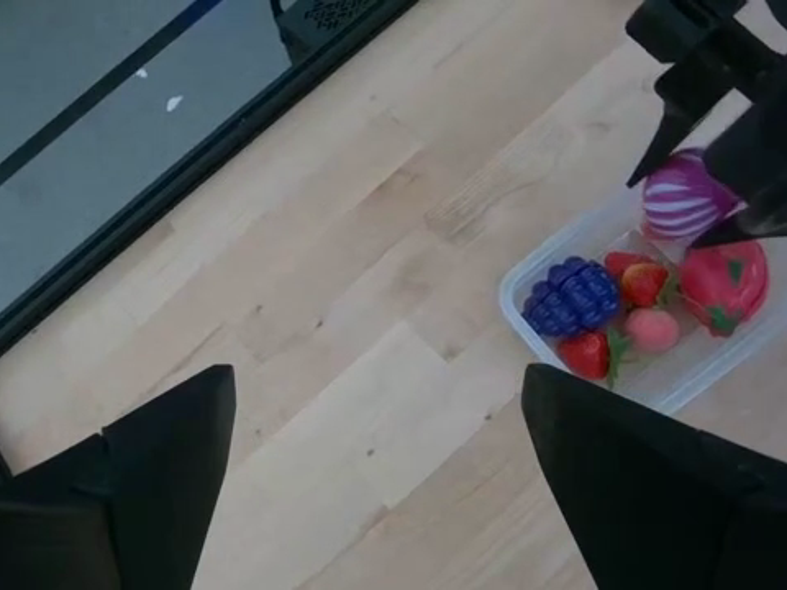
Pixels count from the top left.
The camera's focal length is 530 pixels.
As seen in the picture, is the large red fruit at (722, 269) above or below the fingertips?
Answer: The large red fruit at (722, 269) appears above the fingertips in the picture.
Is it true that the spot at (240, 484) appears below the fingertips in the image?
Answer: Yes.
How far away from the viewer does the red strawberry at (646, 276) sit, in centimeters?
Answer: Approximately 33.1 cm.
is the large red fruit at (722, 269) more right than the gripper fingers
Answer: yes
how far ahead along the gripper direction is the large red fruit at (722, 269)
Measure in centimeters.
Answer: Something like 21.1 cm.
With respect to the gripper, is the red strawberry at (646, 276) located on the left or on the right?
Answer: Right!
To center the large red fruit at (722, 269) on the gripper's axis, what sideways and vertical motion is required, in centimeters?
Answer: You'd move 22.4 cm right and 3.6 cm down.
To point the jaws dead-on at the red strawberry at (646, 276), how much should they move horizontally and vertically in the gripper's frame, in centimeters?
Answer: You'd move 18.4 cm right and 4.4 cm down.
